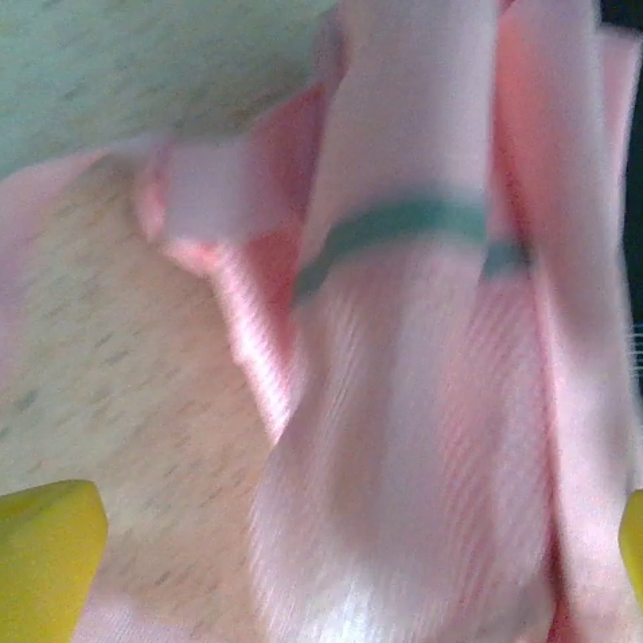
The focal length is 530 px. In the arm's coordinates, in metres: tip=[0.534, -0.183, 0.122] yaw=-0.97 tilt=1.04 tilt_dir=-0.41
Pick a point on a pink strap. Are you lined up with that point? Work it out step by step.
Pink strap: pixel (406, 402)
Spot straight below the gripper: (71, 439)
Offset right in the image ≈ 0.017 m
Offset up in the image ≈ 0.019 m
Image right, in the arm's axes = (cos(yaw), sin(yaw)) = (cos(-0.97), sin(-0.97)) = (0.565, -0.825)
Image up, in the arm's axes = (-sin(yaw), cos(yaw)) = (0.825, 0.565)
Move = offset right × image right + offset up × image up = 0.017 × (0.565, -0.825) + 0.019 × (0.825, 0.565) = (0.025, -0.003) m
Goal = tip + move = (0.534, -0.183) + (0.025, -0.003) = (0.559, -0.186) m
Distance to move = √(0.025² + (-0.003)²) = 0.025 m
Lined up (within 0.02 m)? 0.025 ≥ 0.02, so no
